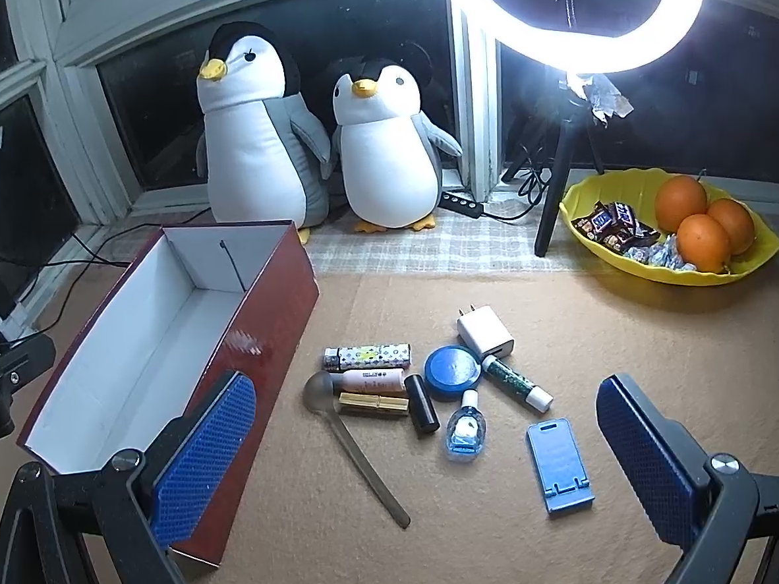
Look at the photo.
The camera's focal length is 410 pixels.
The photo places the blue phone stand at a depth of 26.8 cm.
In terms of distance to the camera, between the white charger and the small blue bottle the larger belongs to the white charger.
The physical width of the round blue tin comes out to 5.0 cm.
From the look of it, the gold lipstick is 32.2 cm from the camera.
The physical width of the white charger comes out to 5.3 cm.
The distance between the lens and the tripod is 42.9 cm.
